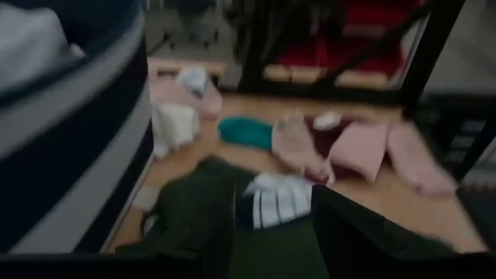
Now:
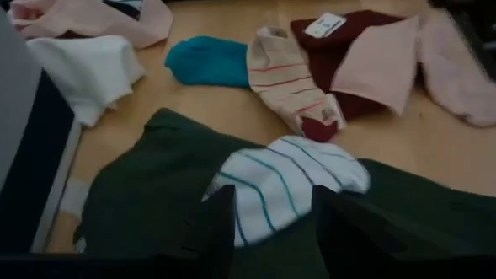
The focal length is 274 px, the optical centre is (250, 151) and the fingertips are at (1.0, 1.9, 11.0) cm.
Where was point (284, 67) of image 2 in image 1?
[297, 140]
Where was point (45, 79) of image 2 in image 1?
[152, 122]
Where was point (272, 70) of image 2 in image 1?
[289, 141]
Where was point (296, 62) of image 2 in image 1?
[305, 139]
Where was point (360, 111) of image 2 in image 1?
[345, 175]
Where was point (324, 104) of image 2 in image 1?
[321, 166]
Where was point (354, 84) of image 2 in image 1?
[343, 157]
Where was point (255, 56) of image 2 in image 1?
[278, 131]
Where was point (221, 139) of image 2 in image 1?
[250, 173]
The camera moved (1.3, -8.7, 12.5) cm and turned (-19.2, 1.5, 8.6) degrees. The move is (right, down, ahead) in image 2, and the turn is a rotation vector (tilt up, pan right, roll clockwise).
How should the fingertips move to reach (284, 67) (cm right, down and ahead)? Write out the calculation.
Match in image 1: (297, 140)
Lens distortion: small
With the camera's turn undone = (297, 140) rotated by (19.2, -1.5, -8.6) degrees = (283, 37)
Shift in y = 37 - 67 = -30 px
Pixels from centre = 37 - 151 = -114 px
Depth = (focal length * move down - pixels from centre * move ahead) / shift = (274 * (-8.7) - (-114) * 12.5) / (-30) = (-2383.8 - (-1425)) / (-30) = -958.8 / (-30) = 32.0 cm
Right of the camera = (x - centre x) * depth / focal length = (284 - 250) * 32.0 / 274 = 4.0 cm
Down from the camera = (y - centre y) * depth / focal length = (67 - 151) * 32.0 / 274 = -9.8 cm
Offset = (right, down, depth) - fingertips = (4.0, -9.8, 32.0) - (1.0, 1.9, 11.0) = (3.0, -11.7, 21.0) cm
Would closing now pinch that exact spot? no
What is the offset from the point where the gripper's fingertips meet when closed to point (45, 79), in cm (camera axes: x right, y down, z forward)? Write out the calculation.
Match in image 1: (152, 122)
Lens distortion: small
With the camera's turn undone = (152, 122) rotated by (19.2, -1.5, -8.6) degrees = (124, 39)
Shift in x = 124 - 45 = 79 px
Pixels from centre = 124 - 250 = -126 px
Depth = (focal length * move right - pixels from centre * move ahead) / shift = (274 * 1.3 - (-126) * 12.5) / 79 = (356.2 - (-1575)) / 79 = 1931.2 / 79 = 24.4 cm
Right of the camera ~ -18.5 cm
Down from the camera ~ -6.4 cm
Offset = (right, down, depth) - fingertips = (-18.5, -6.4, 24.4) - (1.0, 1.9, 11.0) = (-19.5, -8.3, 13.4) cm
Would closing now pinch that exact spot? no
